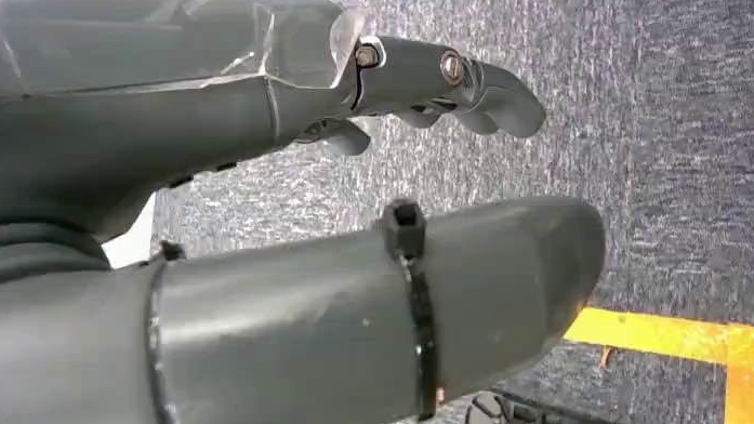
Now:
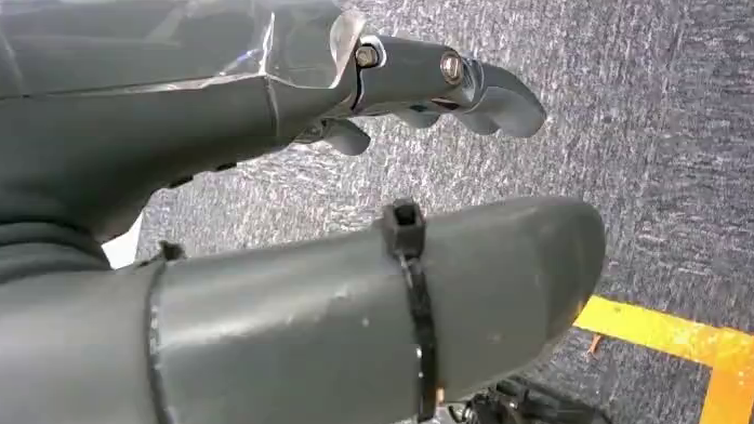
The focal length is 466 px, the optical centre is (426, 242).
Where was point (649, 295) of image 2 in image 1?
[651, 301]
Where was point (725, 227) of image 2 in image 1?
[714, 224]
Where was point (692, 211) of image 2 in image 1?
[680, 212]
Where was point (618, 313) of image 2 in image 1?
[623, 322]
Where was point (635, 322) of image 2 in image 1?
[642, 330]
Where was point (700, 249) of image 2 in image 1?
[694, 248]
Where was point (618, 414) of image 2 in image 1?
out of view
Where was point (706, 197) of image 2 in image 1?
[691, 196]
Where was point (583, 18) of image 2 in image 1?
[546, 45]
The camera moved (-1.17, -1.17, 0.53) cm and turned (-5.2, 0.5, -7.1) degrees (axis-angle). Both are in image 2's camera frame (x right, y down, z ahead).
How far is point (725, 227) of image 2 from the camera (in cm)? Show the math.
Same point in image 1: (714, 224)
Lens distortion: small
With the camera's turn undone = (714, 224) rotated by (5.2, -0.5, 7.1) degrees = (712, 217)
Shift in x = 712 - 725 = -13 px
Pixels from centre = 712 - 426 = 286 px
Depth = (focal length * move right - pixels from centre * move ahead) / shift = (466 * (-1.17) - 286 * 0.53) / (-13) = (-545.22 - 151.58) / (-13) = -696.8 / (-13) = 53.6 cm
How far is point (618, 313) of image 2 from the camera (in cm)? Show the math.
Same point in image 1: (623, 322)
Lens distortion: small
With the camera's turn undone = (623, 322) rotated by (5.2, -0.5, 7.1) degrees = (607, 302)
Shift in x = 607 - 618 = -11 px
Pixels from centre = 607 - 426 = 181 px
Depth = (focal length * move right - pixels from centre * move ahead) / shift = (466 * (-1.17) - 181 * 0.53) / (-11) = (-545.22 - 95.93) / (-11) = -641.15 / (-11) = 58.3 cm
